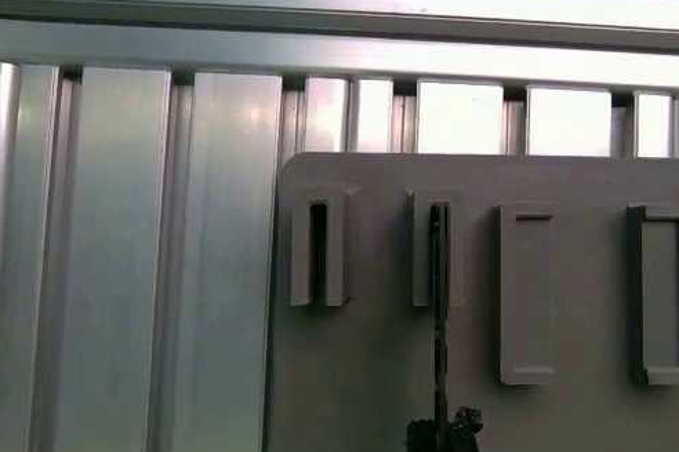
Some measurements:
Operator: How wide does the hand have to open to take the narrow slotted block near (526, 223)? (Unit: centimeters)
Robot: 1.7cm.
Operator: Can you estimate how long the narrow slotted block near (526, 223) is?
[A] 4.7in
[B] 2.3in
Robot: [B] 2.3in
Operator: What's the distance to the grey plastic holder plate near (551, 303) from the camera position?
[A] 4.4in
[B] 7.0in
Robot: [B] 7.0in
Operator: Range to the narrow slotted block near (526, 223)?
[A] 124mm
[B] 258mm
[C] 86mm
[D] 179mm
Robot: [D] 179mm
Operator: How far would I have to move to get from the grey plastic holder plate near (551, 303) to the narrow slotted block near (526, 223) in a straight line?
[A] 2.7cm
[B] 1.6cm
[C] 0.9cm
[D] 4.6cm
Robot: [A] 2.7cm
